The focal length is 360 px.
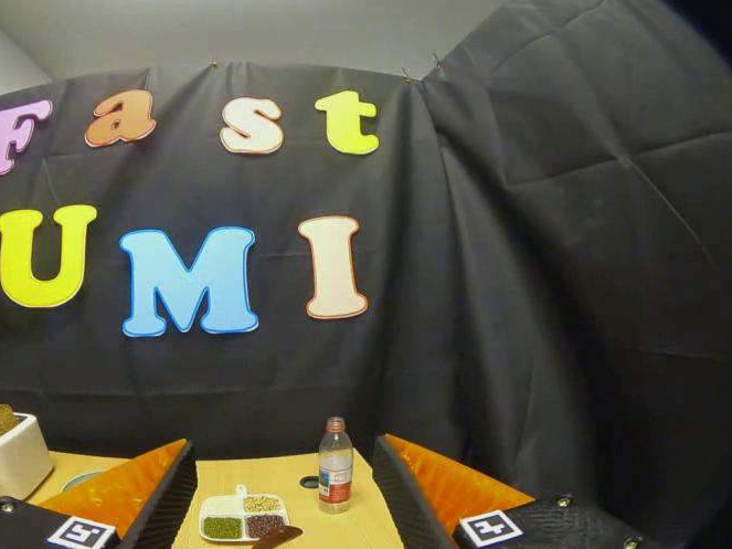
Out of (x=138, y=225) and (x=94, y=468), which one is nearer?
(x=94, y=468)

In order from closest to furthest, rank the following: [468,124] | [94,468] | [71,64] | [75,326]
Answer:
[94,468] → [75,326] → [468,124] → [71,64]

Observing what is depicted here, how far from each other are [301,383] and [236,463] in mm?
283

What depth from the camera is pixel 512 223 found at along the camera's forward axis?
0.827 meters

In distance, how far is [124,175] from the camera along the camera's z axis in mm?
759

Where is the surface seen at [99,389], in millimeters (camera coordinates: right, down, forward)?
(-646, 327, 653)

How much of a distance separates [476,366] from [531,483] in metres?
0.353

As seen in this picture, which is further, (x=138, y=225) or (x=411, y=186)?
(x=411, y=186)

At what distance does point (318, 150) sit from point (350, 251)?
1.167 feet

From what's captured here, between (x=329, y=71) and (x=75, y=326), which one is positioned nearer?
(x=75, y=326)

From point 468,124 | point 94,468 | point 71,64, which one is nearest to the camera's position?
point 94,468

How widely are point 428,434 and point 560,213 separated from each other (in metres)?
0.673

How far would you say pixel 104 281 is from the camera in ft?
2.305

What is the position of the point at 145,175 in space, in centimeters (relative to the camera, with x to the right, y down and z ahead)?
(-57.3, -31.9, 78.3)

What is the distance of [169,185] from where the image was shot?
806mm

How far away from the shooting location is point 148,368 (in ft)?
2.343

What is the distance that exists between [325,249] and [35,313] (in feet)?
2.665

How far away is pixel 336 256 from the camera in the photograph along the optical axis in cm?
94.0

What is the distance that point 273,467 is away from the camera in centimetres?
65.6

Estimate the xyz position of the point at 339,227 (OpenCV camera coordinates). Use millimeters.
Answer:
(-69, -147, 959)

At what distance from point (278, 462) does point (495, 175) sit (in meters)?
0.961

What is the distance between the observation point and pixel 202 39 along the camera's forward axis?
1.718 metres

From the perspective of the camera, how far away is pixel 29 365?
1.881 ft
